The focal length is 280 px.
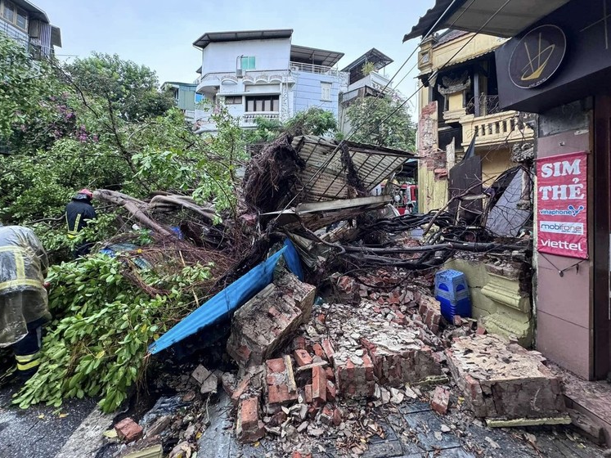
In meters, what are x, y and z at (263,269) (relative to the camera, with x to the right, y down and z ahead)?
(-0.52, 0.50, 3.43)

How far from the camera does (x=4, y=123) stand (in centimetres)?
549

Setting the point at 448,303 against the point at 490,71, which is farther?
the point at 490,71

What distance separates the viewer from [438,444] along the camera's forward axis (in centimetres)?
214

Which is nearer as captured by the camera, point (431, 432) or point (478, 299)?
point (431, 432)

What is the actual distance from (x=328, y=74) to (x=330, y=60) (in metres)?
4.37

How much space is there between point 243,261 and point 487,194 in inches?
171

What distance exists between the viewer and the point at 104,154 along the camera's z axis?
20.6 feet

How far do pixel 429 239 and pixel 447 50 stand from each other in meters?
9.84

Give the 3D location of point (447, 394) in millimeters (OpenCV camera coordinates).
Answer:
(1250, 1462, 2499)

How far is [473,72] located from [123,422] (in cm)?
1507

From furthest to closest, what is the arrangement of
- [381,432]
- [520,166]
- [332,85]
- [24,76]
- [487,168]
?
[332,85] > [487,168] > [24,76] > [520,166] > [381,432]

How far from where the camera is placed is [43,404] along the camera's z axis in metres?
2.72

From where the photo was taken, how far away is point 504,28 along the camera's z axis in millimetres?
2882

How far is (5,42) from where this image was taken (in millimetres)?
5586

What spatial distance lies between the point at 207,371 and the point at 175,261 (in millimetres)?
1469

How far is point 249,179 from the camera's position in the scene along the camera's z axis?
11.8 feet

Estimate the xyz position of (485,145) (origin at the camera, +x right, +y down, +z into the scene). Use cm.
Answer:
(616, -285, 977)

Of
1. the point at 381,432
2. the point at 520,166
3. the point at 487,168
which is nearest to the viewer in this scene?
the point at 381,432

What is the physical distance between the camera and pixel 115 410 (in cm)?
264

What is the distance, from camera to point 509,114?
9030 mm

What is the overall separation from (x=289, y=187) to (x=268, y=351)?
7.13ft

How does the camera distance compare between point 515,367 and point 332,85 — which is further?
point 332,85
